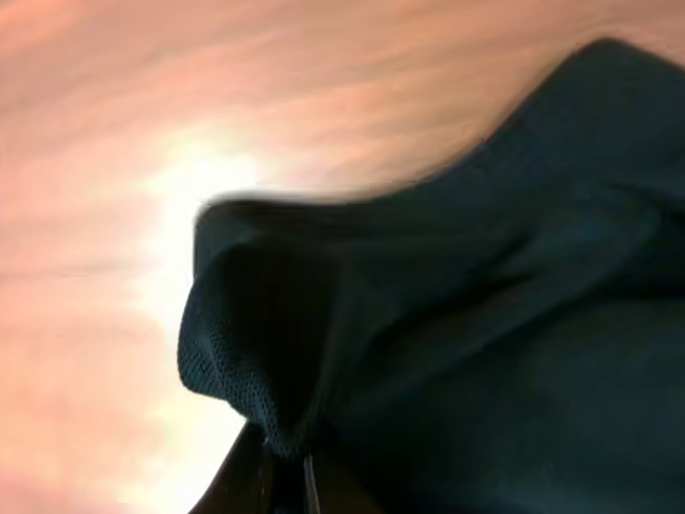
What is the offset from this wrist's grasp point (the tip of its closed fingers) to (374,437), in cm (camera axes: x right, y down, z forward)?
(2.3, 4.5, 11.2)

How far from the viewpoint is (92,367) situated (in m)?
0.303

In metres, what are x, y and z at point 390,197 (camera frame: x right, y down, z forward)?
(0.022, -0.028, 0.220)

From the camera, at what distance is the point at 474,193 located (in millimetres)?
202

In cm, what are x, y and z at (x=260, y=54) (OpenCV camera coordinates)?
(-4.7, -11.4, 25.8)

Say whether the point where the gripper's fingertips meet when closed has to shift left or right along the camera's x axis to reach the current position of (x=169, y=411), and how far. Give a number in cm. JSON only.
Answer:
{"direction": "left", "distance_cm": 9.7}

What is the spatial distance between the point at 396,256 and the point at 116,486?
243mm

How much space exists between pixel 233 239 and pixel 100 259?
123 mm

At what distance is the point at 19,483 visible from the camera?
33.1cm

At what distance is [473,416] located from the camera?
0.644ft

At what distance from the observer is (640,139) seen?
17.7cm

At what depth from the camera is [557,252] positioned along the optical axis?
185 mm

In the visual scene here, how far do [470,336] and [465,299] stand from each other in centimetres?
1.5

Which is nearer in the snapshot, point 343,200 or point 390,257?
point 390,257

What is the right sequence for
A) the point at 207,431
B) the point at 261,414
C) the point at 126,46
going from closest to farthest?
the point at 261,414 < the point at 207,431 < the point at 126,46

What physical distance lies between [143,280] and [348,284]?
0.154m

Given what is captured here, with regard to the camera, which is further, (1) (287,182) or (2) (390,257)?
(1) (287,182)

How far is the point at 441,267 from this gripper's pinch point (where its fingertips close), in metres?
0.122

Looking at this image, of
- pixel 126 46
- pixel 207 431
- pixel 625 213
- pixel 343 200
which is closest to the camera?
pixel 625 213

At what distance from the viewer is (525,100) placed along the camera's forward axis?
0.651 ft

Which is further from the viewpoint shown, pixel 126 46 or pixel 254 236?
pixel 126 46

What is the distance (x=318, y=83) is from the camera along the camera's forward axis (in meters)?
0.242

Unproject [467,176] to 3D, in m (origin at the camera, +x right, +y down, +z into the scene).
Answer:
(0.053, -0.035, 0.204)

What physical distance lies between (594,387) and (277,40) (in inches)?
8.83

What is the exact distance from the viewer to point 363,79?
0.233 meters

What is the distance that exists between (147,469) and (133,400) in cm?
4.3

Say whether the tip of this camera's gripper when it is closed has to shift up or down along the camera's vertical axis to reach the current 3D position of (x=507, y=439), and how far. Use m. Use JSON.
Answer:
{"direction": "down", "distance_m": 0.038}
